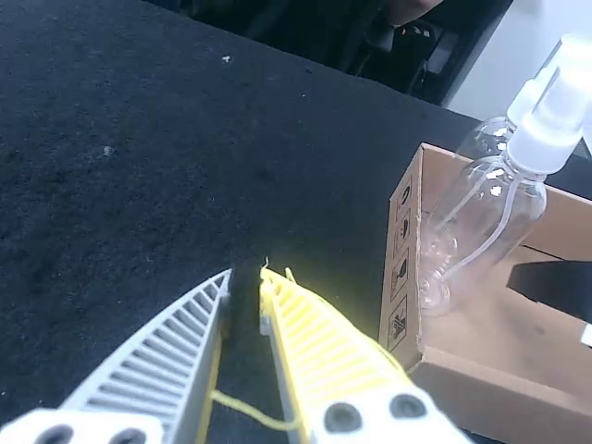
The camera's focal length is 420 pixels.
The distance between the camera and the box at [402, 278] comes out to 222 millimeters.
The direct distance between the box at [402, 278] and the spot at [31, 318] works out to 182 millimeters.
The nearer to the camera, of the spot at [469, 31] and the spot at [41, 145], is the spot at [41, 145].
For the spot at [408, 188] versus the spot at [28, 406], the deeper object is the spot at [408, 188].
